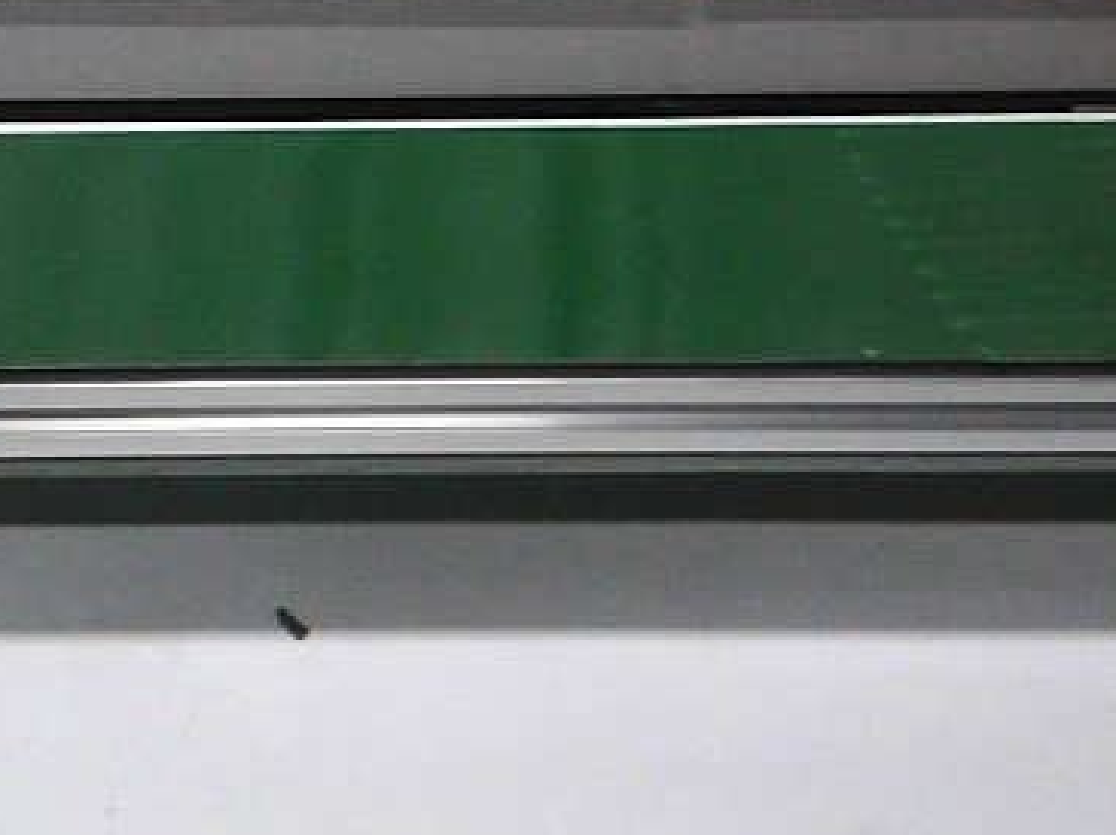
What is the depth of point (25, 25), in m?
0.684
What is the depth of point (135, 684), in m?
0.345
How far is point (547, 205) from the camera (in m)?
0.421
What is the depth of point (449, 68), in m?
0.691
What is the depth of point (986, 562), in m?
0.380
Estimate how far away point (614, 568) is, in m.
0.381
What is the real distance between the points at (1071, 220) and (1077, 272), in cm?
3.5
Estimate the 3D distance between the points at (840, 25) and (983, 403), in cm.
35.8
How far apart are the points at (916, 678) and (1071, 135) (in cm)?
19.3
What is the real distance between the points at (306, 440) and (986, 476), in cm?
19.2
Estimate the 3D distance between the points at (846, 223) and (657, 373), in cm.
9.2
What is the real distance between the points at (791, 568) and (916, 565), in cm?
3.2
